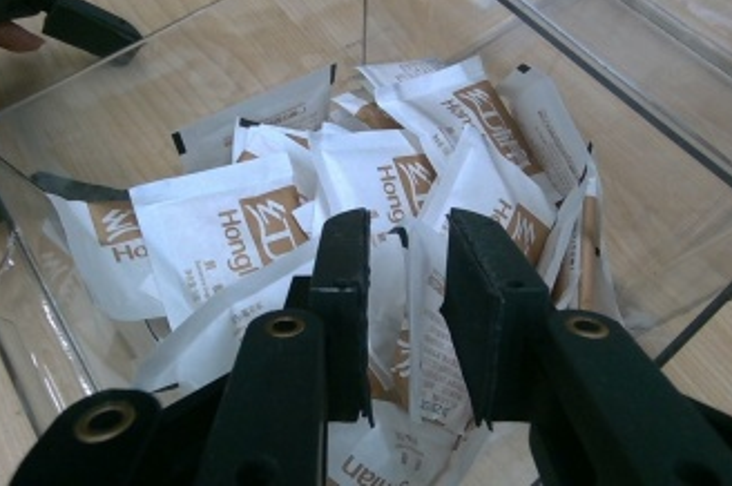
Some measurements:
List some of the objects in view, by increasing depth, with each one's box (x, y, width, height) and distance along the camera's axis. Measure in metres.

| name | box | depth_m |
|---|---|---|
| white paper packet | [134, 241, 183, 151] | 0.117 |
| white paper packet | [326, 401, 132, 85] | 0.124 |
| white paper packet | [366, 234, 42, 158] | 0.125 |
| white paper packet | [406, 221, 67, 214] | 0.132 |
| white paper packet | [551, 221, 31, 89] | 0.139 |
| white paper packet | [578, 163, 45, 160] | 0.143 |
| white paper packet | [129, 154, 177, 174] | 0.145 |
| white paper packet | [420, 125, 136, 140] | 0.154 |
| white paper packet | [310, 132, 125, 100] | 0.158 |
| white paper packet | [498, 65, 93, 129] | 0.162 |
| white paper packet | [232, 118, 87, 83] | 0.166 |
| white paper packet | [375, 56, 185, 145] | 0.179 |
| white paper packet | [333, 91, 71, 38] | 0.186 |
| white paper packet | [172, 65, 163, 107] | 0.188 |
| white paper packet | [357, 58, 89, 31] | 0.190 |

